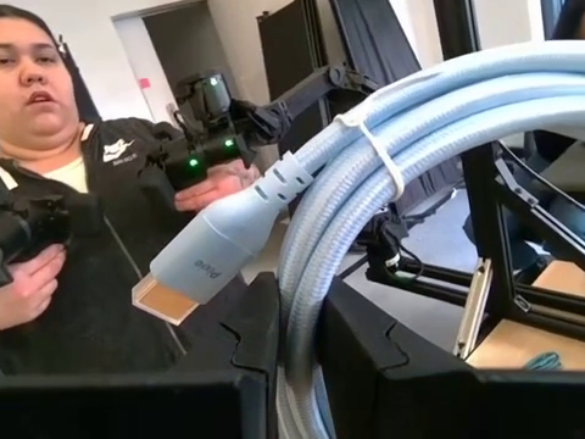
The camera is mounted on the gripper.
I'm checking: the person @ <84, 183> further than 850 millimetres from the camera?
No.
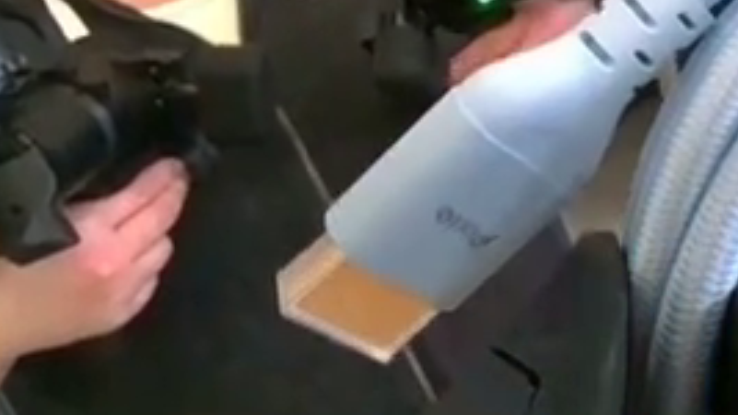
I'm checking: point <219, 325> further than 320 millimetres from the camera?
Yes.
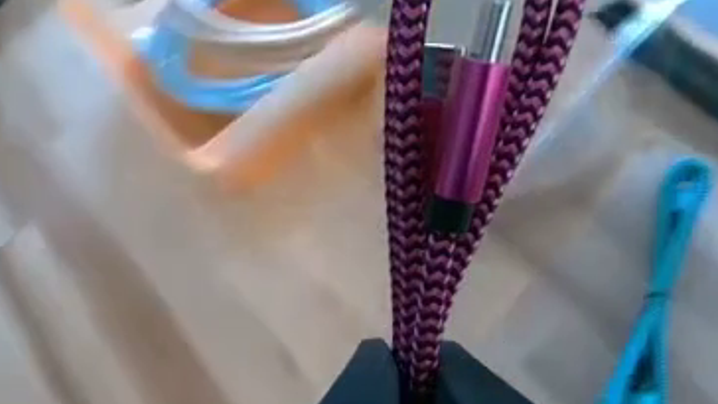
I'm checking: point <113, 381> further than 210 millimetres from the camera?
Yes.
